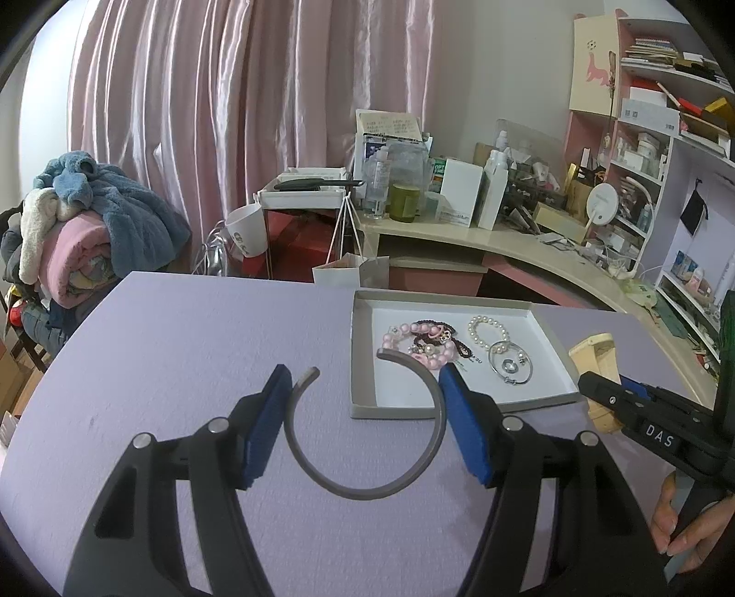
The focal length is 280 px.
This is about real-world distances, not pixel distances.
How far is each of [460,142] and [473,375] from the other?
0.970m

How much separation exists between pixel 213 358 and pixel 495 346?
14.53 inches

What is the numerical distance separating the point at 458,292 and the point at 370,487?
0.725 m

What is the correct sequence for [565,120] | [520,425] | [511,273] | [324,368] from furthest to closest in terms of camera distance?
1. [565,120]
2. [511,273]
3. [324,368]
4. [520,425]

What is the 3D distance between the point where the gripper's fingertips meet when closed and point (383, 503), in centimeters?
15.1

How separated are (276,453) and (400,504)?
0.120m

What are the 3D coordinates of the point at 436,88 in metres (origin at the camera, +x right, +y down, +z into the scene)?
(0.243, -0.730, 0.753)

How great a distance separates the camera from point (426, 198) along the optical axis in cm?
76.3

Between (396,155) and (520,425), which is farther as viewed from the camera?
(396,155)

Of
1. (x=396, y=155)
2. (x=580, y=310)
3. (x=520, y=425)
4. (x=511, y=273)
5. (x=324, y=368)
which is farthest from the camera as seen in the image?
(x=511, y=273)

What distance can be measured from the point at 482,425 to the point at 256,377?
0.271 metres

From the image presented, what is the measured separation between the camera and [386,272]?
0.744 meters

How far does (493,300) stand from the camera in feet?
1.356

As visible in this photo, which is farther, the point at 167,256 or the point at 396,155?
the point at 167,256

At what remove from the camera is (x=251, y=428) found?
70mm

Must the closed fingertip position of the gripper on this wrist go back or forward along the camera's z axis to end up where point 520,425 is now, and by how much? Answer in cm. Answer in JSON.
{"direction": "back", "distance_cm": 6.2}

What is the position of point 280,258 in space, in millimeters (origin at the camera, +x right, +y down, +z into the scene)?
(-227, -109, 718)

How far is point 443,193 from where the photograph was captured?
753 millimetres

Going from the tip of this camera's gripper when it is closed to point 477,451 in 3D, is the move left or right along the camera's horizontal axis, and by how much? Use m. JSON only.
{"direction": "right", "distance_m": 0.033}

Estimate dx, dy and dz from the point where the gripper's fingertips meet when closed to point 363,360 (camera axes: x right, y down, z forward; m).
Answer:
(-0.004, 0.036, 0.195)

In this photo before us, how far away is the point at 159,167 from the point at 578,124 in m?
1.836

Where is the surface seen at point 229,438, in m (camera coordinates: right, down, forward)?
(-0.038, 0.038, 0.065)

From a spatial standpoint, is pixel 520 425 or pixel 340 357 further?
pixel 340 357

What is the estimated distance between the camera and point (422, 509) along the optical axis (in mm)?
189

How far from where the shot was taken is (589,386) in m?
0.156

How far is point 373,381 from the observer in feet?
0.989

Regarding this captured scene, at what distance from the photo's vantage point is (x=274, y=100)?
0.776m
